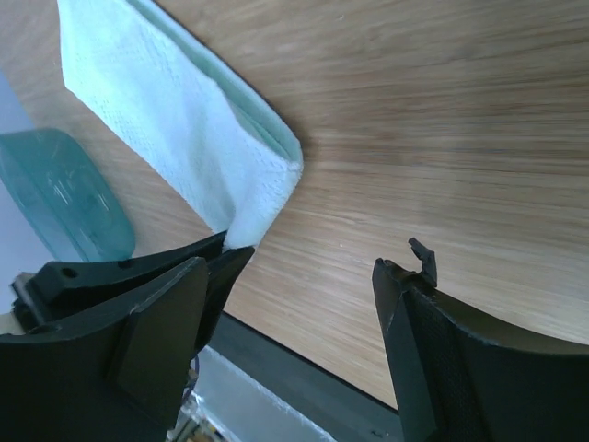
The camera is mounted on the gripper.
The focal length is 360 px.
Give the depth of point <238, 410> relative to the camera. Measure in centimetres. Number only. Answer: 62.5
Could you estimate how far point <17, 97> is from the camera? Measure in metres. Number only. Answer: 0.578
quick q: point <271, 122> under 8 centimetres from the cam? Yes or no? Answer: no
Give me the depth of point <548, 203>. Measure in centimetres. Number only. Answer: 12.6
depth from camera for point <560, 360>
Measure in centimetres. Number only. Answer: 4.6
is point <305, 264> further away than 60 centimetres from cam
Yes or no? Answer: no
